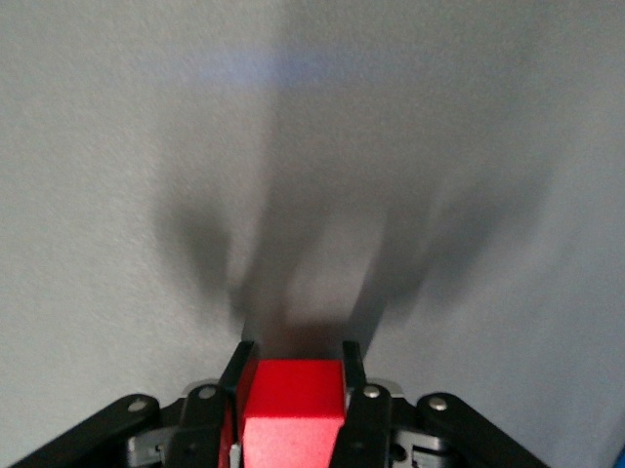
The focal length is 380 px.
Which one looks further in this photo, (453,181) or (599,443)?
(599,443)

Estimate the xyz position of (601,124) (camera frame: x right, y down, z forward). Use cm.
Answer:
(10.0, -3.9, 13.0)

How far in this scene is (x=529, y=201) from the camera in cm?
13.9

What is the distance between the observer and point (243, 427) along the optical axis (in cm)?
11.6

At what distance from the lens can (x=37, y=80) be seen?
109 mm

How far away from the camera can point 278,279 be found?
5.54 inches

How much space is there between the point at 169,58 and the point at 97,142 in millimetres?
35

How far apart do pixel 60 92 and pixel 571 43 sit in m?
0.159

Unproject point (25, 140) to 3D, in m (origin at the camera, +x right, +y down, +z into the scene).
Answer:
(-0.089, -0.029, 0.115)

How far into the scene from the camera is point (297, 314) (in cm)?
14.7

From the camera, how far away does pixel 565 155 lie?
0.438ft

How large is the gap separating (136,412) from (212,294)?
46 millimetres

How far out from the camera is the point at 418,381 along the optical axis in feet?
0.542

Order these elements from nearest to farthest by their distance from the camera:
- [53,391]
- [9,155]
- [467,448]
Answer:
[467,448], [9,155], [53,391]

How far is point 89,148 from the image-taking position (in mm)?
118

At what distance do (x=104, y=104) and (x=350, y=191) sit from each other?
8.2 cm

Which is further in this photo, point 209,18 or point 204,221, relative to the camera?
point 204,221

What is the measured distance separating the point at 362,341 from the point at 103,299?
0.331 feet

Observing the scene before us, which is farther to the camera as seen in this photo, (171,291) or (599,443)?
(599,443)

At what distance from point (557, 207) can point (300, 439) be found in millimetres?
123

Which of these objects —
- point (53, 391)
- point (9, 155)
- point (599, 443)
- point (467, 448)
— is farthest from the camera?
point (599, 443)

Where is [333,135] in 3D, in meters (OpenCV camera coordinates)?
(0.006, -0.033, 0.123)

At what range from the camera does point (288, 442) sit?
11.7cm
